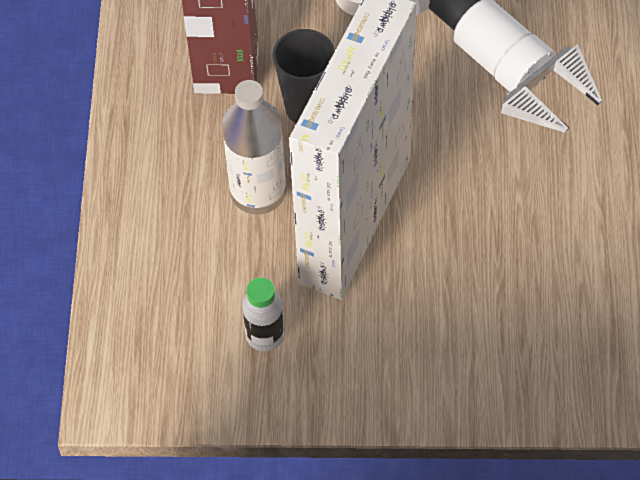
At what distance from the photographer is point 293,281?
2.093 m

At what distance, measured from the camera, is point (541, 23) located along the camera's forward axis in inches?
89.38

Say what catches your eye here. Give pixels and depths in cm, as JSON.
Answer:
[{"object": "bottle", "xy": [263, 315], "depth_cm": 198.3}, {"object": "box", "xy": [353, 144], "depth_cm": 187.0}]

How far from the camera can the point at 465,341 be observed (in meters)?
2.049

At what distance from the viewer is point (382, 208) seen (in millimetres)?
2118

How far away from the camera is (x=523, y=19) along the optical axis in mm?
2274

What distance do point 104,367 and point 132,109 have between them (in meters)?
0.345

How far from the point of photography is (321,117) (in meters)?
1.846

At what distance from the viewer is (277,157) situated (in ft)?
6.762

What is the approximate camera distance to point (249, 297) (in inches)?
77.44

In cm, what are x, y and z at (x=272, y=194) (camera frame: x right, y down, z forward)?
(-5.4, -5.2, 211.2)

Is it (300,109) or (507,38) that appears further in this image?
(300,109)

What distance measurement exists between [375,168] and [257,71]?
0.299 m

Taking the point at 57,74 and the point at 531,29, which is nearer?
the point at 531,29

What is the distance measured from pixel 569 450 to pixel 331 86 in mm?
474

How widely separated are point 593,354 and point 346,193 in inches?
13.64

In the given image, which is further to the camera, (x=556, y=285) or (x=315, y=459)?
(x=315, y=459)

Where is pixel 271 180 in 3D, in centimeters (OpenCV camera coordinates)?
(-5.5, -6.7, 208.7)
